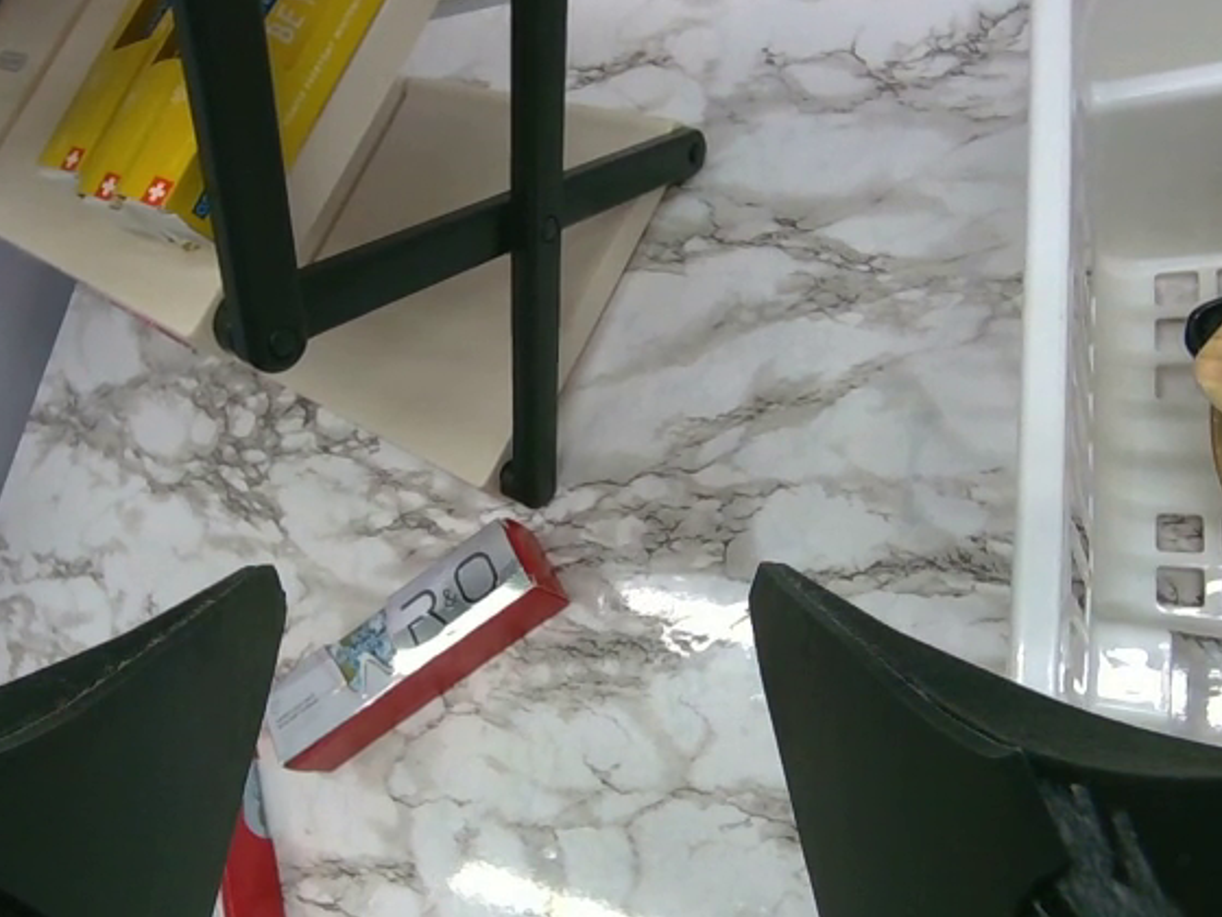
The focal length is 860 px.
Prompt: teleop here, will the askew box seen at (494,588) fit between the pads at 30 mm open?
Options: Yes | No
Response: No

